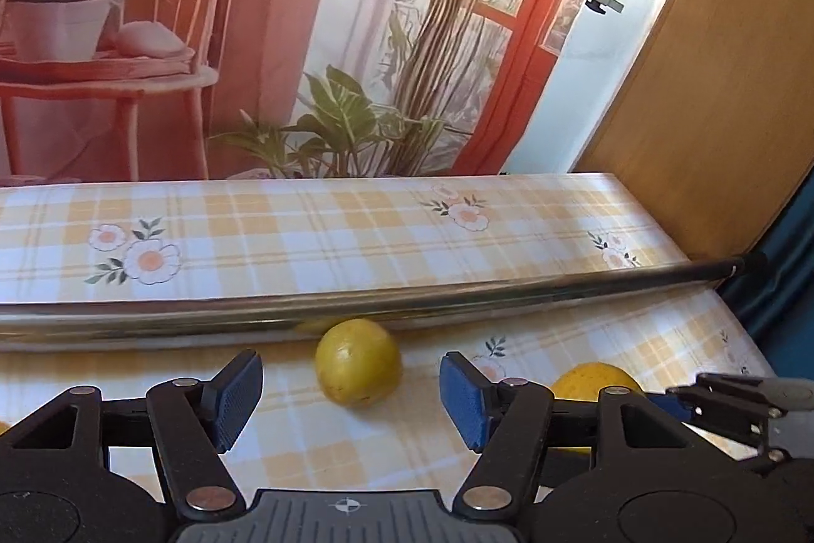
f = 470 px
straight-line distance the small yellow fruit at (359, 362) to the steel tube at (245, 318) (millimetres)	66
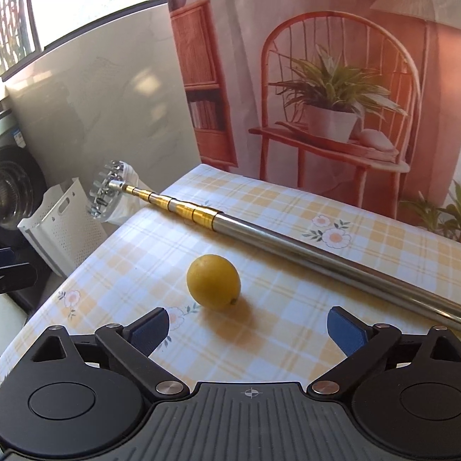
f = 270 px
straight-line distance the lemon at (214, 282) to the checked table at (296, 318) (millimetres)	94
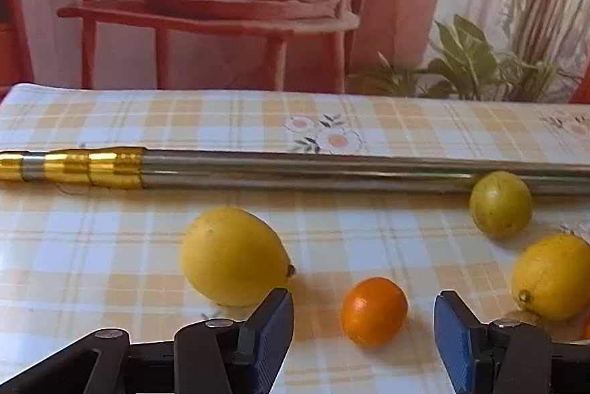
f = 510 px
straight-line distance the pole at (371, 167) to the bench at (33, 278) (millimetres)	249
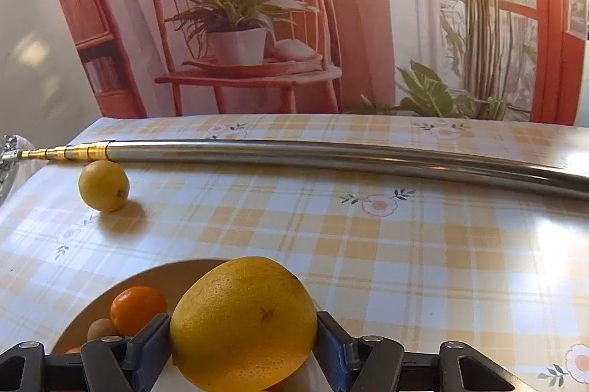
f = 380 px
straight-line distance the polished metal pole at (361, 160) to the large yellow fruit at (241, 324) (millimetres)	275
